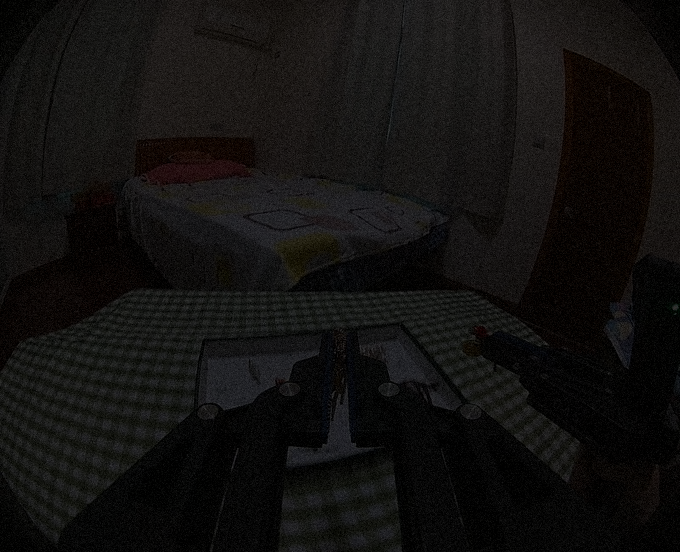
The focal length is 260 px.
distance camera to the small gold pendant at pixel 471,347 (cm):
19
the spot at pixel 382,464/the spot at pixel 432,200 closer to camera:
spot at pixel 382,464
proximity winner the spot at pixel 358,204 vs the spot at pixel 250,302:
spot at pixel 250,302
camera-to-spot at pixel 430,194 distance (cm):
164
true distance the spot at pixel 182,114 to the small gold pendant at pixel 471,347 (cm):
280
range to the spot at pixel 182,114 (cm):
182
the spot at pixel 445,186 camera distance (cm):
157
